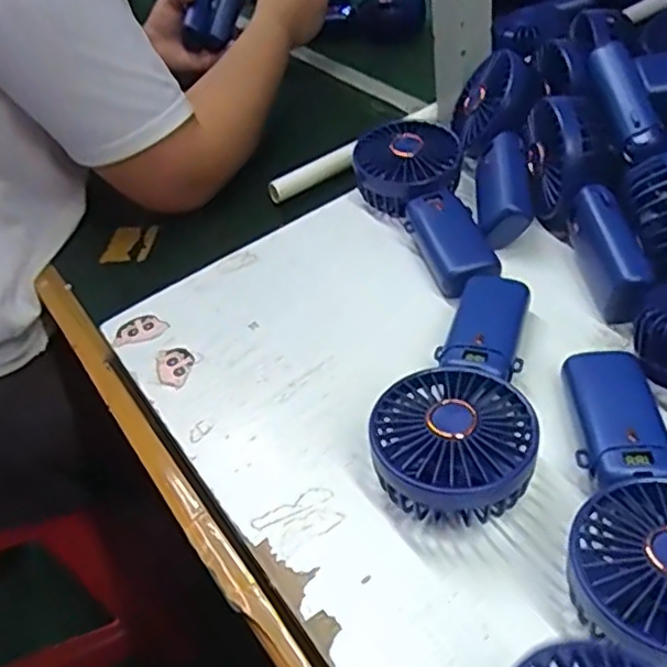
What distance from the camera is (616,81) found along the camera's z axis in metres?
0.483

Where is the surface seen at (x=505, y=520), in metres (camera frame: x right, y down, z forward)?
(0.091, 0.099, 0.368)

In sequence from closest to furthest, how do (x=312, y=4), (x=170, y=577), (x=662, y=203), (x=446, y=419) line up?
(x=446, y=419) < (x=662, y=203) < (x=312, y=4) < (x=170, y=577)

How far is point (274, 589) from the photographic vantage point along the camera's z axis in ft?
1.182

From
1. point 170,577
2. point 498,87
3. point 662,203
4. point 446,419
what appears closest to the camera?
point 446,419

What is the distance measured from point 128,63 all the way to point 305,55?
1.241 ft

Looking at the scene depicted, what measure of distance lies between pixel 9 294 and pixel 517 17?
64.1 centimetres

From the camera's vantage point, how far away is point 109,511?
0.853 meters

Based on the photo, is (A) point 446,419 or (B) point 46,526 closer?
(A) point 446,419

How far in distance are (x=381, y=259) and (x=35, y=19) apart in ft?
1.062

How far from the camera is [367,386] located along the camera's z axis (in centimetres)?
44.7

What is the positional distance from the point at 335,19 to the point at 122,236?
46.7 cm

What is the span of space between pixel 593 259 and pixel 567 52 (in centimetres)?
20.1

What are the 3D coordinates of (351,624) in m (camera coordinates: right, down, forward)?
(0.009, 0.143, 0.341)

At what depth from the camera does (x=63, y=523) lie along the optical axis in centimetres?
84.5

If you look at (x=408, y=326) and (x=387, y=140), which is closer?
(x=408, y=326)

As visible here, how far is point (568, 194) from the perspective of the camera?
502mm

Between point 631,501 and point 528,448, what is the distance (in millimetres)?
52

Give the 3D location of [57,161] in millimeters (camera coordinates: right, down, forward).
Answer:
(-254, -159, 641)

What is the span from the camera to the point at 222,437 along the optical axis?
1.429 ft

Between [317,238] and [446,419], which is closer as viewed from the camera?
[446,419]

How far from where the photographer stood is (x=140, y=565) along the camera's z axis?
37.12 inches

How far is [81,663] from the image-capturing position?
1.030 m
